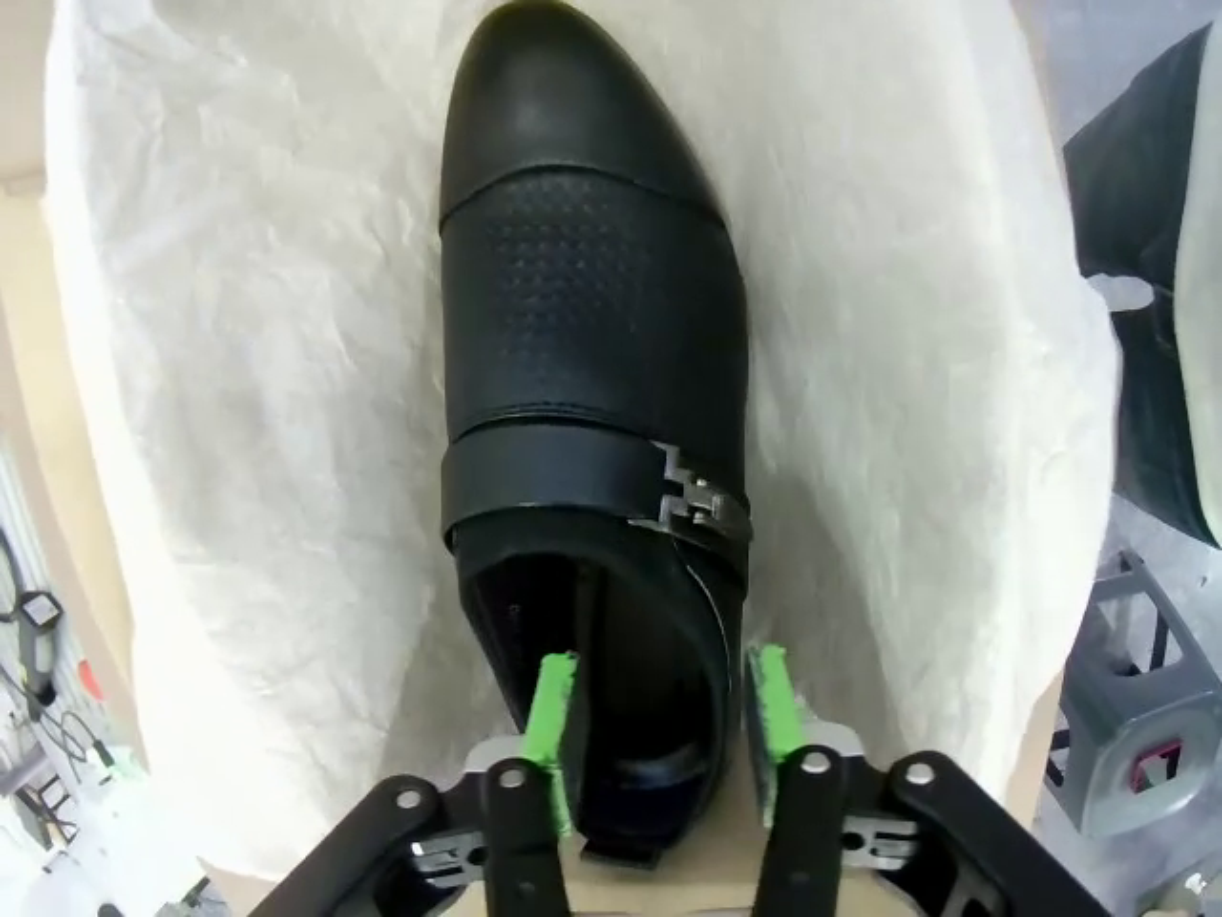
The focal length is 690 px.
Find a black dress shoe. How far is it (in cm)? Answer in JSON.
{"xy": [596, 501], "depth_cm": 16.3}
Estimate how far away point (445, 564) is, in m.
0.228
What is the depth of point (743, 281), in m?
0.226
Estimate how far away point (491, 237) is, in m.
0.180
